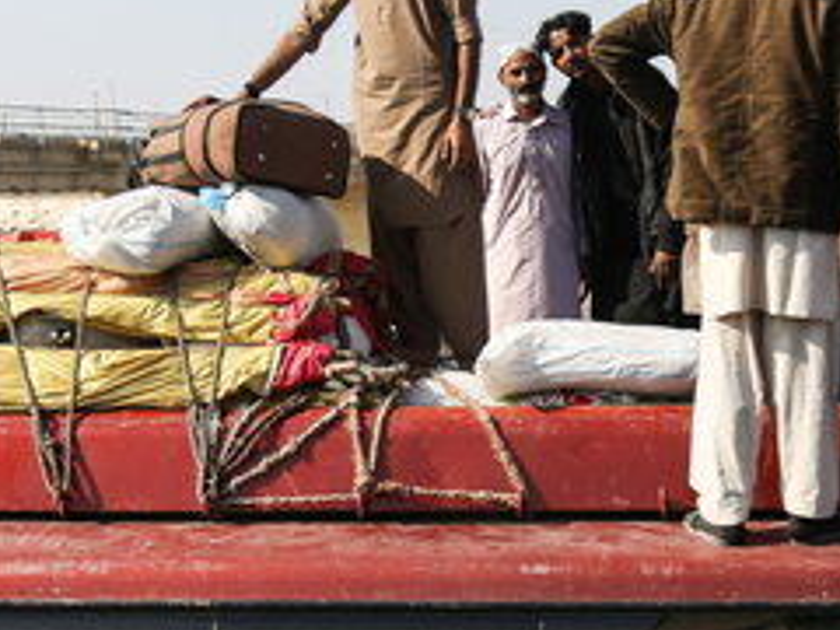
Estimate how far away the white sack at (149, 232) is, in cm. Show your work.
Endpoints: (66, 253), (211, 212)
True span ≈ 30.7 cm
Span in the image = √((211 − 66)² + (253 − 212)²) = 151 px
Focal length ≈ 2140 px
Depth = focal length × true span / span in the image = 2140 × 30.7 / 151 = 435.1 cm
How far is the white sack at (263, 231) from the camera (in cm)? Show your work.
Endpoints: (213, 225), (340, 225)
True span ≈ 26.0 cm
Span in the image = 340 − 213 = 127 px
Depth = focal length × true span / span in the image = 2140 × 26.0 / 127 = 438.1 cm
